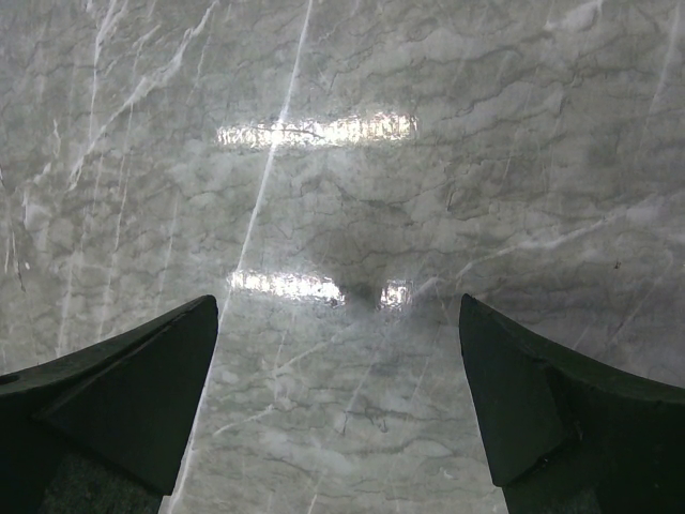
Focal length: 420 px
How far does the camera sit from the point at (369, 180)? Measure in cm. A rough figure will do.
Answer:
roughly 17 cm
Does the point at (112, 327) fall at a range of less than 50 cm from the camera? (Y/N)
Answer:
Y
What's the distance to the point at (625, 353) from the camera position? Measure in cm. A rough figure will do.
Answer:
roughly 15 cm
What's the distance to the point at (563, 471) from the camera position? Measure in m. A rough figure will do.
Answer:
roughly 0.08 m
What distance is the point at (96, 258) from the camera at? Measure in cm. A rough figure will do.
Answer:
roughly 23 cm
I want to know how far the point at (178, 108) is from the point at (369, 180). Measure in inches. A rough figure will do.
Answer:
roughly 4 in
